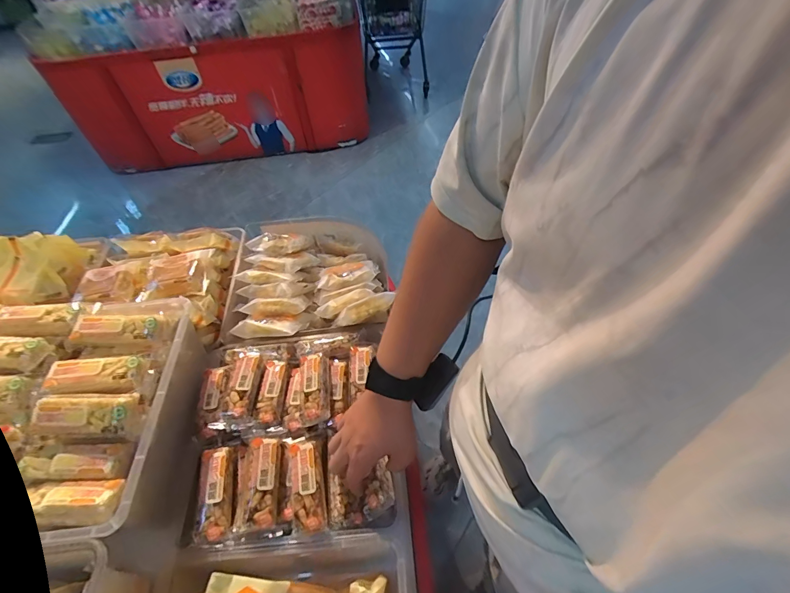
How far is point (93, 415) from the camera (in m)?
0.418
